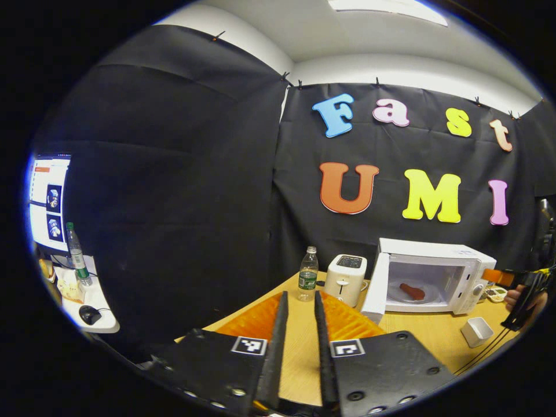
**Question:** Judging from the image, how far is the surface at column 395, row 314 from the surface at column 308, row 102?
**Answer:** 129.6 centimetres.

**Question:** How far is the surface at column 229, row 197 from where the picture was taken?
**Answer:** 82.0 centimetres.

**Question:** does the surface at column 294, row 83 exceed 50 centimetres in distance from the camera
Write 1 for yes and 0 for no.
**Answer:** 1

